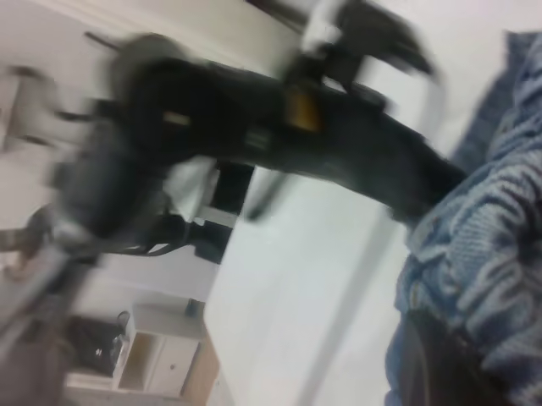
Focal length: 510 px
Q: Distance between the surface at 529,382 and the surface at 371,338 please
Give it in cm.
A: 42.7 cm.
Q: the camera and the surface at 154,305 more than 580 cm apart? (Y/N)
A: N.
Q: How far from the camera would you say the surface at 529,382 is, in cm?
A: 10.5 cm.
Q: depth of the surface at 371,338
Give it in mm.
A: 517 mm.
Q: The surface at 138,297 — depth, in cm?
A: 435.7 cm.
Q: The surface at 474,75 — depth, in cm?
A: 49.4 cm.
